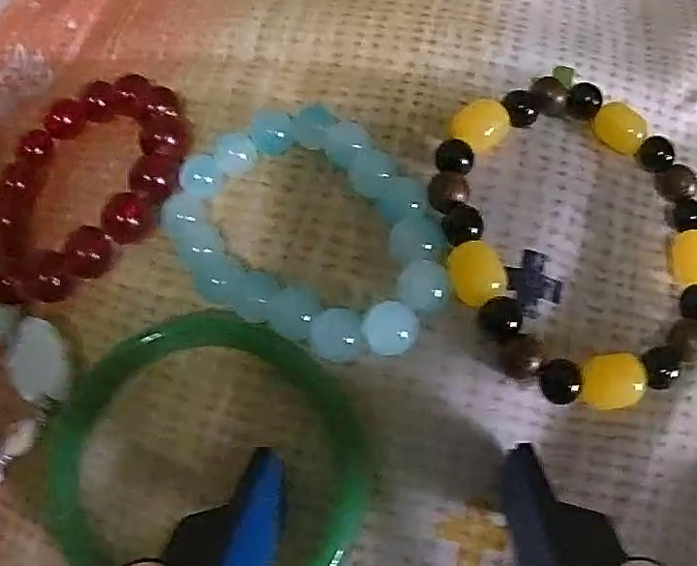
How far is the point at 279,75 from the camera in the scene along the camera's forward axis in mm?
165

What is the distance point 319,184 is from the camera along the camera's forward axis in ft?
0.487

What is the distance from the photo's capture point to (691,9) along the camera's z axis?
15.9 centimetres

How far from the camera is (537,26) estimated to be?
16.0 cm

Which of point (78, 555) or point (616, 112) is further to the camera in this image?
point (616, 112)

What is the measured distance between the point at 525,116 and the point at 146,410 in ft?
0.385

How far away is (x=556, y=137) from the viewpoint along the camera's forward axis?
0.475 ft

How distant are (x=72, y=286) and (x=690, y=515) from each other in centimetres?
15.8

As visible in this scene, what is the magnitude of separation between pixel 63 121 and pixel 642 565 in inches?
7.42

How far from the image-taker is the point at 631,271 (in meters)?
0.129

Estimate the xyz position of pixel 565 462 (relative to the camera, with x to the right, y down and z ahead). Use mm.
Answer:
(45, 37, 114)

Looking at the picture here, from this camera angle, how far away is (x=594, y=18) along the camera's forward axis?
0.526ft

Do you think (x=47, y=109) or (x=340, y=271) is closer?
(x=340, y=271)

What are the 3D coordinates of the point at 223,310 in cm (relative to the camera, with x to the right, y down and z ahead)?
(-2.9, 0.6, 13.8)

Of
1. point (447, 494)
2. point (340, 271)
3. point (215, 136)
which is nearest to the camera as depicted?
point (447, 494)

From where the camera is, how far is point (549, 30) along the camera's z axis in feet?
0.523

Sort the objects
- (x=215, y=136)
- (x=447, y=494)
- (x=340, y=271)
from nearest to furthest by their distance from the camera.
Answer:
(x=447, y=494) < (x=340, y=271) < (x=215, y=136)

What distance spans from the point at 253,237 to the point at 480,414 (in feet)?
0.224

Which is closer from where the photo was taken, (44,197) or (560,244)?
(560,244)

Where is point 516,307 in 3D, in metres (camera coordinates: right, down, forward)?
(0.036, 0.005, 0.123)

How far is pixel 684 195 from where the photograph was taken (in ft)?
0.431

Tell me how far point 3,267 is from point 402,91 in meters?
0.120
